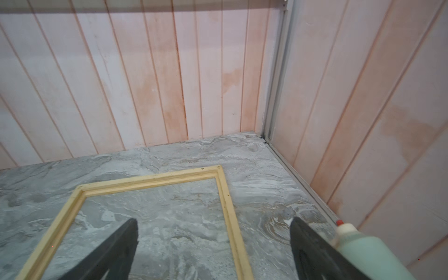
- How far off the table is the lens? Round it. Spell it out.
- Twenty-nine centimetres
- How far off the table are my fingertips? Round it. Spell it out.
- Twenty centimetres
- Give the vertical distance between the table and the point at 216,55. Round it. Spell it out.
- Twenty-three centimetres
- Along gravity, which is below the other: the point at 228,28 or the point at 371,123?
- The point at 371,123
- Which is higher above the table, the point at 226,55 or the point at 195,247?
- The point at 226,55
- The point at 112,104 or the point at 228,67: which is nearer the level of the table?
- The point at 112,104
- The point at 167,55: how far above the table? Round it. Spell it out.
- Twenty-four centimetres
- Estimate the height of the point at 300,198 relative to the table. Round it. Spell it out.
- Zero centimetres
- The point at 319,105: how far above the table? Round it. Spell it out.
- Fourteen centimetres
